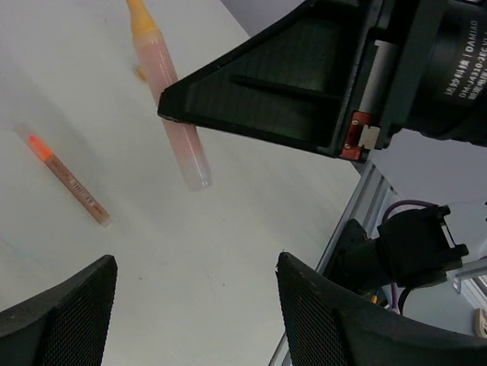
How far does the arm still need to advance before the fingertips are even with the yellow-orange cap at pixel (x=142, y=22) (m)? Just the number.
0.090
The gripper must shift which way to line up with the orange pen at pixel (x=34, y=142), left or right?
left
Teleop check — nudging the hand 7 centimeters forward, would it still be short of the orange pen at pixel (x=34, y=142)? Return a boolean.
True
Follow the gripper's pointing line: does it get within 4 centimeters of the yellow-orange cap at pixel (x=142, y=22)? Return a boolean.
False
